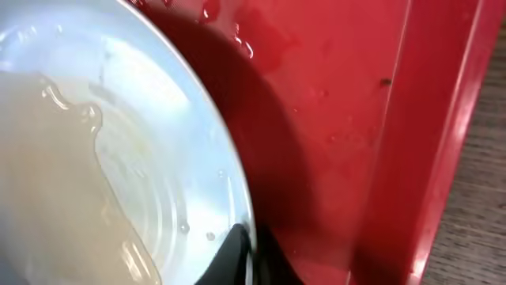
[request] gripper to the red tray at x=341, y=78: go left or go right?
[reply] Right, as far as I can tell.
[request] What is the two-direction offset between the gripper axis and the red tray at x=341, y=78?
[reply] Shift 0.028 m to the right and 0.056 m up.
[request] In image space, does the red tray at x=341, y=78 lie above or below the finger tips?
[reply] In the photo, the red tray at x=341, y=78 is above the finger tips.
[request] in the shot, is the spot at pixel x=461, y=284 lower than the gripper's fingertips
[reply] Yes.
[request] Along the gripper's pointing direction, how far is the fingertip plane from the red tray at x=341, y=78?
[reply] Approximately 0.009 m.
